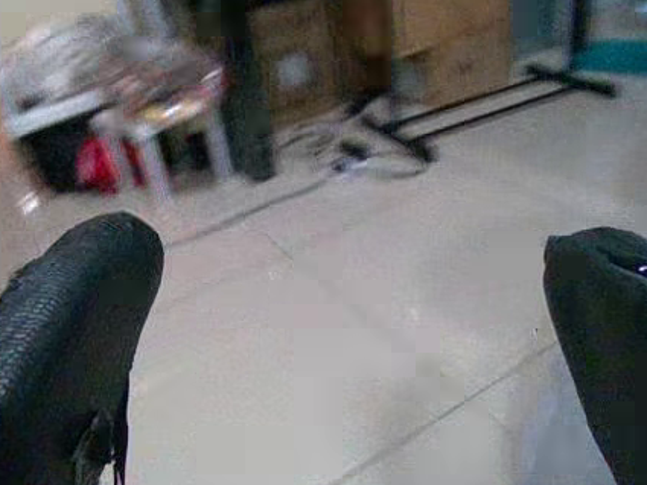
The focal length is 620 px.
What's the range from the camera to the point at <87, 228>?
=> The point at <87, 228> sits about 0.09 m away.
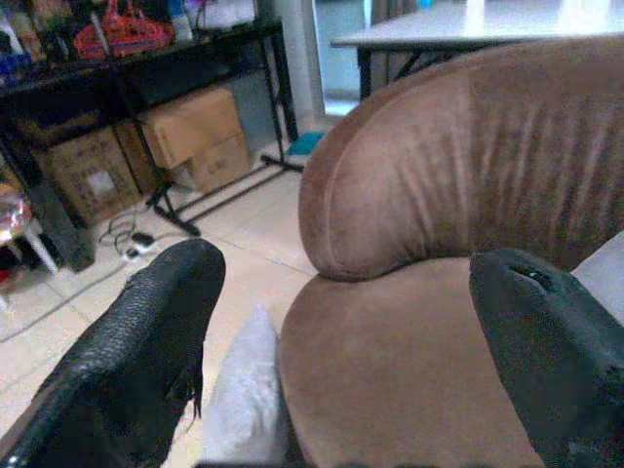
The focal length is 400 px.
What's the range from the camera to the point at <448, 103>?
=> The point at <448, 103> sits about 0.72 m away.
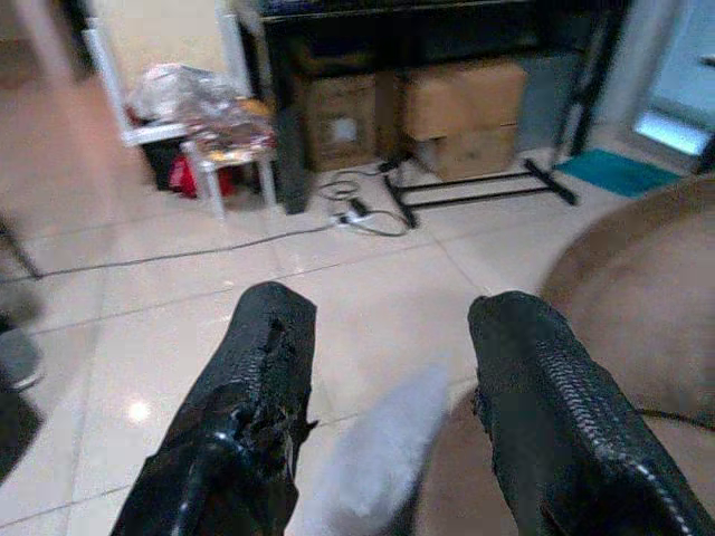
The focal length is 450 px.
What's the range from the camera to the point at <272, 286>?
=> The point at <272, 286> sits about 0.09 m away.
